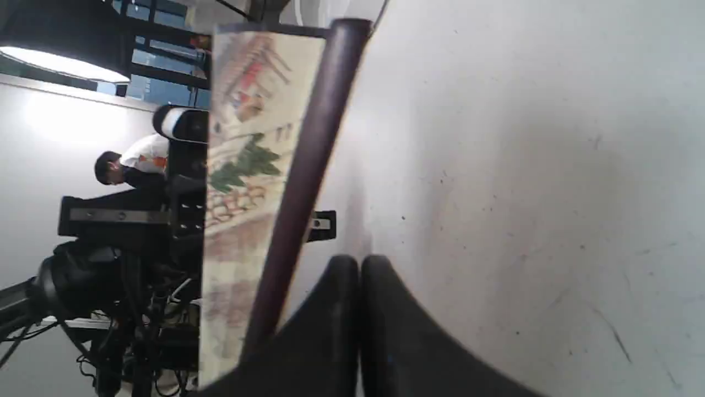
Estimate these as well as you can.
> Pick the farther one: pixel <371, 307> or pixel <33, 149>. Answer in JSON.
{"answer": "pixel <33, 149>"}
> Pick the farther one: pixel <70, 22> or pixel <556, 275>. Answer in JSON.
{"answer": "pixel <70, 22>"}
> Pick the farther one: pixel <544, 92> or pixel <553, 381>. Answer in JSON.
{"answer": "pixel <544, 92>"}
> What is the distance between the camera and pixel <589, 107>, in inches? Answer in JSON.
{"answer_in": 7.0}
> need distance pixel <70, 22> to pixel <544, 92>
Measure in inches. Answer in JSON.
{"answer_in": 142.5}
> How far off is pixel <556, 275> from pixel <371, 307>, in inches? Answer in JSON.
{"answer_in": 4.5}
